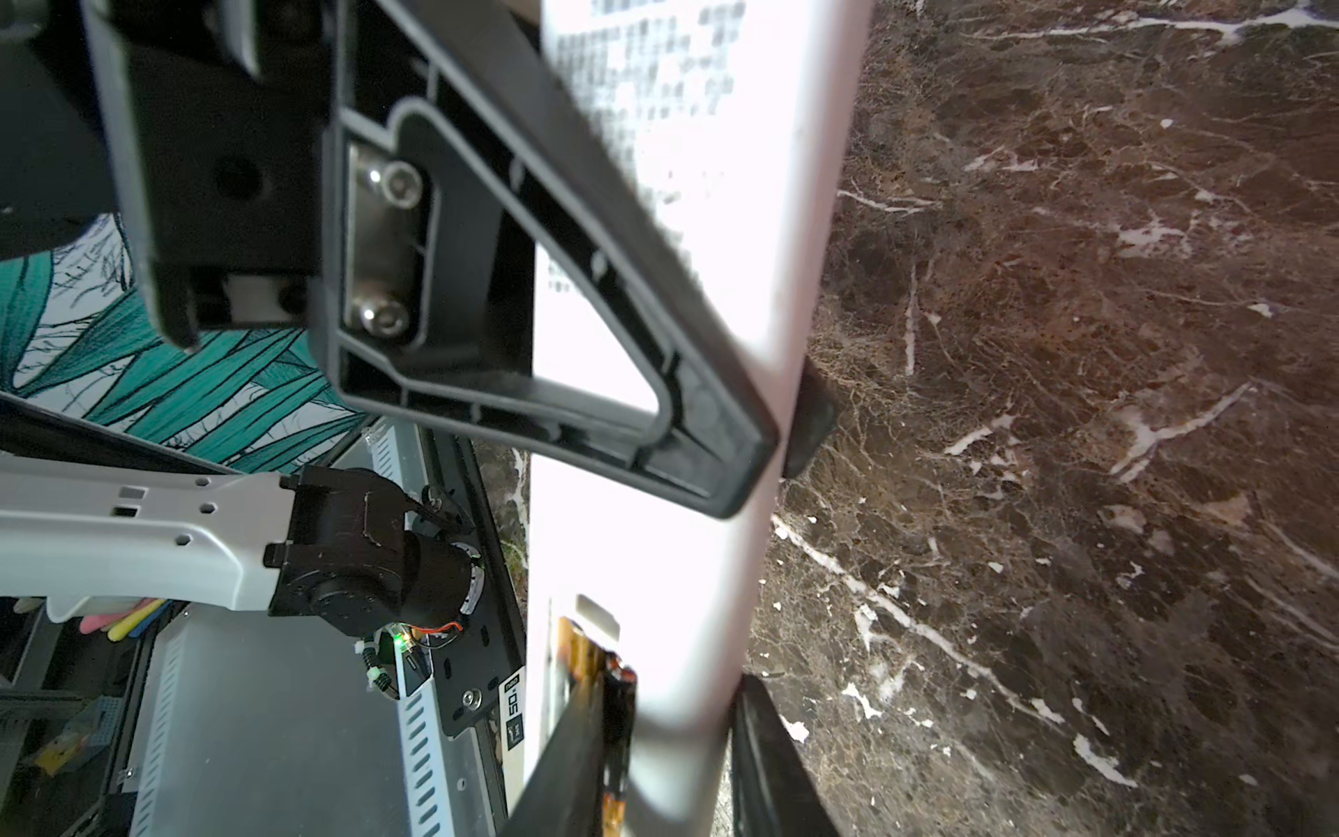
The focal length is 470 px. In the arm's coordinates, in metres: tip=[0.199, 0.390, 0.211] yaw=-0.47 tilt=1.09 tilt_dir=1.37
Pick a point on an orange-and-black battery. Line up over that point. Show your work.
Orange-and-black battery: pixel (620, 705)
Spot straight below the gripper: (659, 702)
Offset right in the image: about -0.002 m
Offset up in the image: about -0.001 m
Image right, in the arm's axes = (cos(yaw), sin(yaw)) = (cos(-0.47), sin(-0.47)) = (0.892, -0.453)
Image up, in the arm's axes = (-sin(yaw), cos(yaw)) = (0.453, 0.892)
Move = offset right * image right + offset up * image up = -0.002 * (0.892, -0.453) + (-0.001) * (0.453, 0.892) = (-0.002, 0.000) m
Target = tip + move = (0.199, 0.390) + (-0.002, 0.000) = (0.197, 0.390) m
Distance to move = sqrt((-0.002)^2 + 0.000^2) = 0.002 m
Lined up already (within 0.02 m)? 0.002 < 0.02, so yes
